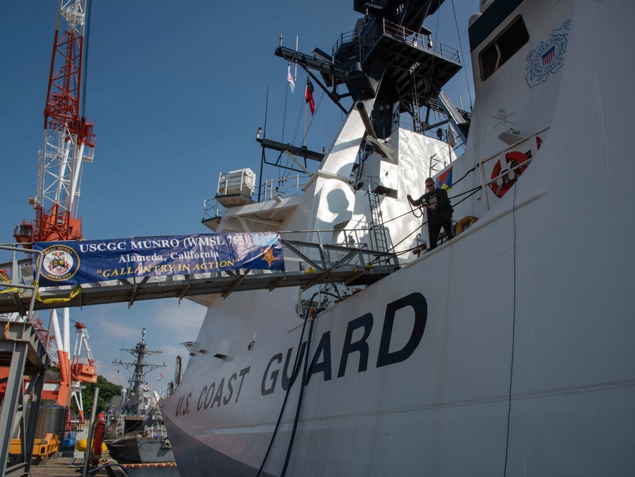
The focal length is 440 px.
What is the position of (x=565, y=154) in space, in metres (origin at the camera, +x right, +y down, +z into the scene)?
(2.43, -0.83, 4.42)

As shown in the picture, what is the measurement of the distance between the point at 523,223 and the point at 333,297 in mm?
5267

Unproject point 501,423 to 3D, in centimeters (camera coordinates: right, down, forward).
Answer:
(162, 162, 395)

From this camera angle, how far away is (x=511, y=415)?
3888 millimetres

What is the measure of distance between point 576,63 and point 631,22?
53 cm

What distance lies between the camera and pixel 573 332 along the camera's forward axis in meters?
3.71

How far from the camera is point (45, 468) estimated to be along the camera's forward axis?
17.2m

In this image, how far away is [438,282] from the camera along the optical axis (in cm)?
548

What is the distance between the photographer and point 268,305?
35.9ft

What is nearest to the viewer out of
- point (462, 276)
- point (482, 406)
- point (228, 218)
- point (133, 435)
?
point (482, 406)

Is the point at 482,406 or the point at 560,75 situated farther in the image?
the point at 560,75

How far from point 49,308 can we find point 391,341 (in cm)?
539

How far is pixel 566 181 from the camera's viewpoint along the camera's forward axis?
4274 millimetres

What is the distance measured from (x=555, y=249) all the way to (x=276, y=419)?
5659 millimetres

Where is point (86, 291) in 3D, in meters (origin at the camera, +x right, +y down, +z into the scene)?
(-3.55, 0.81, 6.71)

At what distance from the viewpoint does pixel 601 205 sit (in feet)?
12.8

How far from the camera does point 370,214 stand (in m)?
11.2

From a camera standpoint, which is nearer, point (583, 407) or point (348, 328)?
point (583, 407)

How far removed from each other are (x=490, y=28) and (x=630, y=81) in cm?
383

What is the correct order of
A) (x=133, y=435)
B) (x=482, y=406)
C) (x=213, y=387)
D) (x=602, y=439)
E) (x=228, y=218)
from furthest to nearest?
1. (x=133, y=435)
2. (x=228, y=218)
3. (x=213, y=387)
4. (x=482, y=406)
5. (x=602, y=439)

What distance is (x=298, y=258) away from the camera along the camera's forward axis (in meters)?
8.10

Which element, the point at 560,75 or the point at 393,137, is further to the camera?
the point at 393,137

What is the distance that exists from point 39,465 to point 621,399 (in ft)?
78.1
